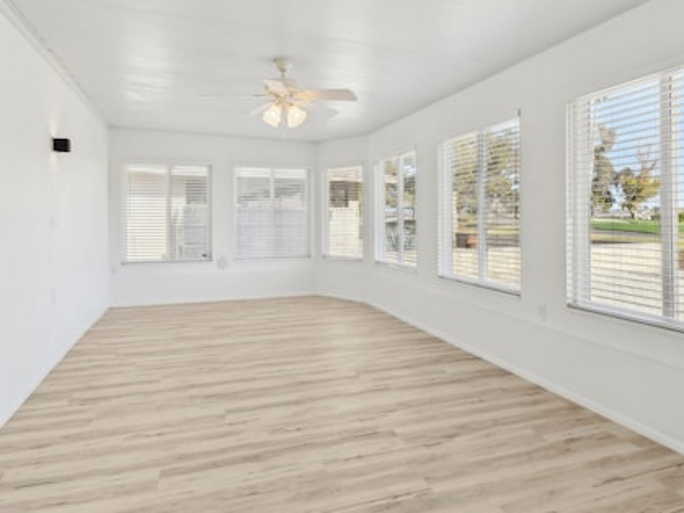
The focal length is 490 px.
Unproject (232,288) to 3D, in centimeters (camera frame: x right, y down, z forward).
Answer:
(-172, 48, 800)

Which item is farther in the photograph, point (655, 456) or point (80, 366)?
point (80, 366)

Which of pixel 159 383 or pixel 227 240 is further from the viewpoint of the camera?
pixel 227 240

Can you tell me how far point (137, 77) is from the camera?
15.2ft

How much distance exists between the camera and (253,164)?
7.95 meters

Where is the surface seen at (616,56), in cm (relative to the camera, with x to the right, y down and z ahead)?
(181, -132, 299)

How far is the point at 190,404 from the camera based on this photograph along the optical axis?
3.69 m

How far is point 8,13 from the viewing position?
3154 mm

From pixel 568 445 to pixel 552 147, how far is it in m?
2.10

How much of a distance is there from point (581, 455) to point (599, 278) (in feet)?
3.96

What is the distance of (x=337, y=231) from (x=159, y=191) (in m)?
2.80

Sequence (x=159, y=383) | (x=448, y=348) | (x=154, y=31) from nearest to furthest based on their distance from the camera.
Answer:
1. (x=154, y=31)
2. (x=159, y=383)
3. (x=448, y=348)

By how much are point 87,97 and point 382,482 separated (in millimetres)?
5072

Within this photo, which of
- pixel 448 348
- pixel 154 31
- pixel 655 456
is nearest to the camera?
pixel 655 456

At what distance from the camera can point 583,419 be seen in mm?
3207

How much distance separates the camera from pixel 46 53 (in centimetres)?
397

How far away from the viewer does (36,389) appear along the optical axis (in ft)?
13.2

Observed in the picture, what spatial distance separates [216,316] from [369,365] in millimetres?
2995

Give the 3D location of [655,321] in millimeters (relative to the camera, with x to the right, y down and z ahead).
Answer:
(1918, 393, 2874)

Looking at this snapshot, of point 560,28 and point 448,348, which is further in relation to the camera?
point 448,348

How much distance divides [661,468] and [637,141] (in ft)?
6.27

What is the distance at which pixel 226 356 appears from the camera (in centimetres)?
490

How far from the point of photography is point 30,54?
3.69m
